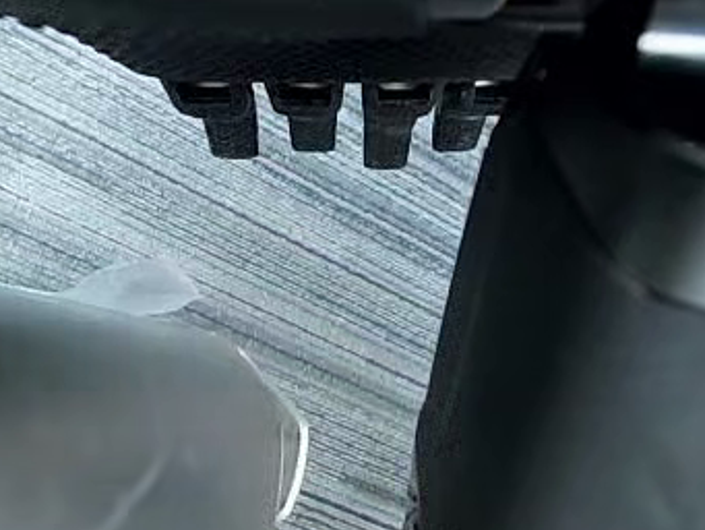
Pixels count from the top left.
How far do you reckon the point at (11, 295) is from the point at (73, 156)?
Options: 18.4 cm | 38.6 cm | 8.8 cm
38.6 cm
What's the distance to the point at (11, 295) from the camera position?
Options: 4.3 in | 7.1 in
4.3 in
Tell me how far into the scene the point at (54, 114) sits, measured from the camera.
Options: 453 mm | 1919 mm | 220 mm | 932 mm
453 mm
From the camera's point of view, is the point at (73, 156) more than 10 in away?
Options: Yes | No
Yes
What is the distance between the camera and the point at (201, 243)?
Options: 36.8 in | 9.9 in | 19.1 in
19.1 in
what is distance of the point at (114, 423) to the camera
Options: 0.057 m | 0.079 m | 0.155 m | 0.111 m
0.111 m
